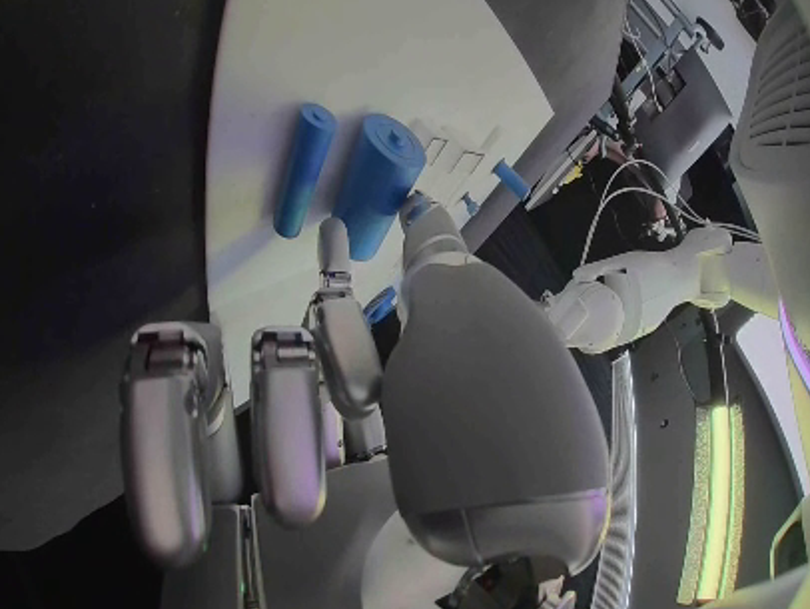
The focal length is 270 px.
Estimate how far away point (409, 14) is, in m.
0.081
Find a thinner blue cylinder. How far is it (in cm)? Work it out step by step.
Position in the image: (304, 166)
Endpoints: (289, 238), (320, 106)
Size in pixels = √((320 − 289)² + (238 − 106)²) = 136 px
Real size ≈ 4.8 cm
Distance from the camera = focal length × real size / size in pixels = 270 × 4.8 / 136 = 9.5 cm
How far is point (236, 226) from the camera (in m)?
0.108
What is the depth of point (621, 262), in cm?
31.3
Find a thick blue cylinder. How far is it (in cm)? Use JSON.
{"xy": [376, 180], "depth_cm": 11.0}
